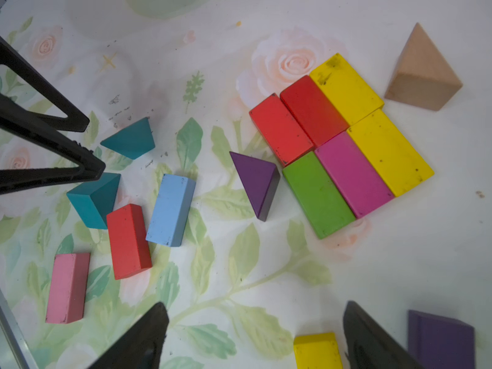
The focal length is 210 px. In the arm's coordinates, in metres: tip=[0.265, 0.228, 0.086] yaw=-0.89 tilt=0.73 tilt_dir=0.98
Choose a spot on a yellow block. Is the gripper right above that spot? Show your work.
Yellow block: at (315, 350)
Where the gripper would land: (279, 282)
Gap right in the picture ≈ 0.025 m
Gap up in the picture ≈ -0.037 m
Picture right, in the arm's axes = (cos(yaw), sin(yaw)) = (cos(-0.89), sin(-0.89)) = (0.629, -0.777)
Picture up, in the arm's axes = (-sin(yaw), cos(yaw)) = (0.777, 0.629)
Move = gap right × picture right + gap up × picture up = 0.025 × (0.629, -0.777) + (-0.037) × (0.777, 0.629) = (-0.013, -0.043) m
Target = tip + move = (0.265, 0.228) + (-0.013, -0.043) = (0.252, 0.185) m
Distance to move = √((-0.013)² + (-0.043)²) = 0.045 m
Lined up (within 0.02 m)? 0.045 ≥ 0.02, so no
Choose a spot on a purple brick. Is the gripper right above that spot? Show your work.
Purple brick: at (440, 339)
Where the gripper would land: (279, 282)
Gap right in the picture ≈ 0.100 m
Gap up in the picture ≈ -0.024 m
Picture right, in the arm's axes = (cos(yaw), sin(yaw)) = (cos(-0.89), sin(-0.89)) = (0.629, -0.777)
Picture up, in the arm's axes = (-sin(yaw), cos(yaw)) = (0.777, 0.629)
Move = gap right × picture right + gap up × picture up = 0.100 × (0.629, -0.777) + (-0.024) × (0.777, 0.629) = (0.044, -0.093) m
Target = tip + move = (0.265, 0.228) + (0.044, -0.093) = (0.309, 0.135) m
Distance to move = √(0.044² + (-0.093)²) = 0.103 m
Lined up (within 0.02 m)? 0.103 ≥ 0.02, so no
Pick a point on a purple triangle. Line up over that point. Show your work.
Purple triangle: at (256, 183)
Where the gripper would land: (279, 282)
Gap right in the picture ≈ -0.012 m
Gap up in the picture ≈ 0.071 m
Picture right, in the arm's axes = (cos(yaw), sin(yaw)) = (cos(-0.89), sin(-0.89)) = (0.629, -0.777)
Picture up, in the arm's axes = (-sin(yaw), cos(yaw)) = (0.777, 0.629)
Move = gap right × picture right + gap up × picture up = -0.012 × (0.629, -0.777) + 0.071 × (0.777, 0.629) = (0.048, 0.054) m
Target = tip + move = (0.265, 0.228) + (0.048, 0.054) = (0.313, 0.282) m
Distance to move = √(0.048² + 0.054²) = 0.072 m
Lined up before the move (within 0.02 m)? 0.072 ≥ 0.02, so no
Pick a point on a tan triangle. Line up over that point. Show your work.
Tan triangle: at (422, 73)
Where the gripper would land: (279, 282)
Gap right in the picture ≈ 0.108 m
Gap up in the picture ≈ 0.138 m
Picture right, in the arm's axes = (cos(yaw), sin(yaw)) = (cos(-0.89), sin(-0.89)) = (0.629, -0.777)
Picture up, in the arm's axes = (-sin(yaw), cos(yaw)) = (0.777, 0.629)
Move = gap right × picture right + gap up × picture up = 0.108 × (0.629, -0.777) + 0.138 × (0.777, 0.629) = (0.175, 0.003) m
Target = tip + move = (0.265, 0.228) + (0.175, 0.003) = (0.440, 0.231) m
Distance to move = √(0.175² + 0.003²) = 0.175 m
Lined up before the move (within 0.02 m)? 0.175 ≥ 0.02, so no
